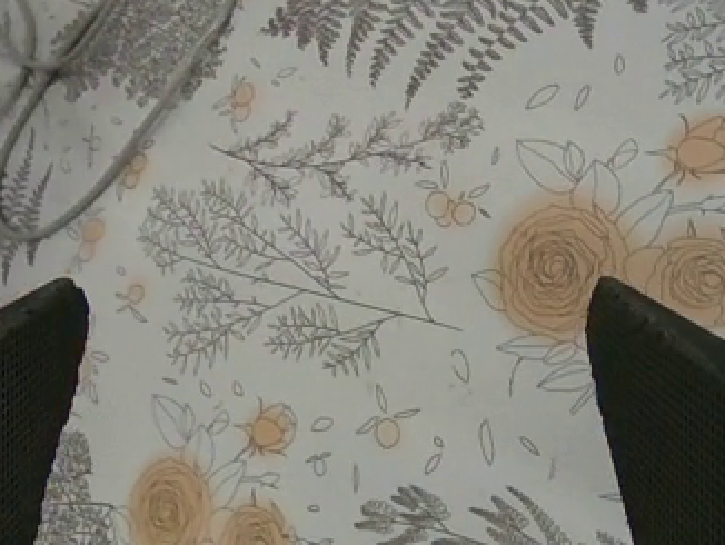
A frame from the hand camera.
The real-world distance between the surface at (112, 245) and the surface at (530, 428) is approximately 7.9 in.
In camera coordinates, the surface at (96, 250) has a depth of 15.0 in.
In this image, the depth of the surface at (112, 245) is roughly 14.8 in.
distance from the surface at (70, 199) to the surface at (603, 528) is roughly 10.6 in
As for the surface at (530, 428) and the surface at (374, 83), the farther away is the surface at (374, 83).
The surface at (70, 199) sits 15.7 in from the camera.
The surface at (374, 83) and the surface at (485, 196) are 2.6 in apart.
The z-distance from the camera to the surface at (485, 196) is 11.3 in.
